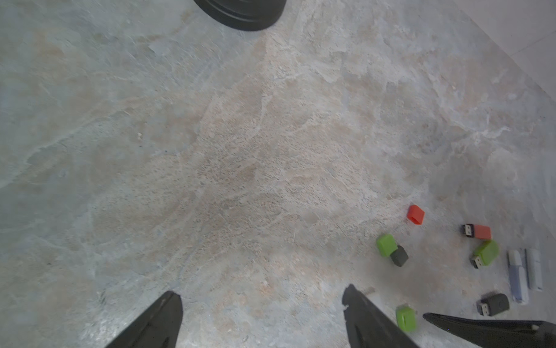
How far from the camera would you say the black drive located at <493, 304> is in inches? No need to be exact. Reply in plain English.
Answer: 11 in.
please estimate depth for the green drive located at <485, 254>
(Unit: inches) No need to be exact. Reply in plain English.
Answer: I'd say 11 in.
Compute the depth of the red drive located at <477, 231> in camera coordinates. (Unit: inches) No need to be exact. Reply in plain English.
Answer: It's roughly 11 in from the lens.
